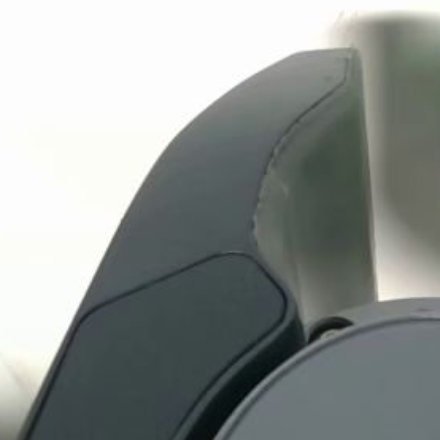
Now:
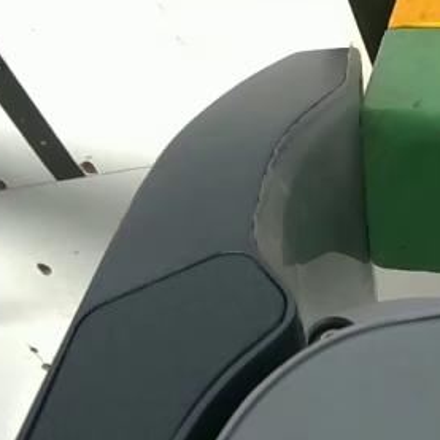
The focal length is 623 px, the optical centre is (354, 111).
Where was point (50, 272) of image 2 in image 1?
out of view
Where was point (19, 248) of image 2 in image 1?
out of view
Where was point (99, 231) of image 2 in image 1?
out of view
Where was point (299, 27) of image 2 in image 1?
out of view
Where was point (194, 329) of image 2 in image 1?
on the gripper
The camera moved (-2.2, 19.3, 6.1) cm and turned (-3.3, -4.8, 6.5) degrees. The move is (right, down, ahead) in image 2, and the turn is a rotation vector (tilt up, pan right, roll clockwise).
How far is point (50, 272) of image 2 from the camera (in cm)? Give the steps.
In image 1: out of view, so can't triangulate
Estimated depth ≈ 37.7 cm
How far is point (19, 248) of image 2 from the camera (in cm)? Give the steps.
In image 1: out of view, so can't triangulate
Estimated depth ≈ 37.0 cm
